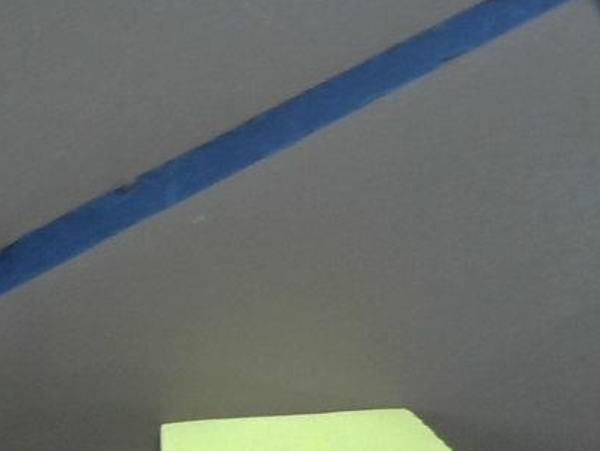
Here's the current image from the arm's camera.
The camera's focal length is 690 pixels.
Prompt: Where along the depth axis is the surface at (454, 113), counting from the camera? I need it in centimeters. Format: JSON
Response: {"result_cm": 17.8}

Prompt: How far off is the surface at (507, 249) from the surface at (261, 98)? I need it in centimeters. Format: JSON
Response: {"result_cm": 7.5}

Prompt: distance from camera to the surface at (171, 413)? I need it in centimeters. Format: JSON
Response: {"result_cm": 16.8}

Prompt: Can you measure the surface at (171, 413) to the surface at (582, 377)? I need it in centimeters. Format: JSON
Response: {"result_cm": 10.8}

Prompt: Can you tell how far the surface at (261, 98) is from the camera? I need it in centimeters. Format: JSON
Response: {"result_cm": 16.8}

Prompt: Depth reading at the surface at (507, 249)? I need it in centimeters. Format: JSON
Response: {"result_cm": 18.2}

Prompt: How far does the surface at (547, 131) lie from the point of view of this shot? I need it in centimeters. Format: JSON
Response: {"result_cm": 18.3}

Prompt: Depth reading at the surface at (412, 362)? I need it in centimeters. Format: JSON
Response: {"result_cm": 17.9}

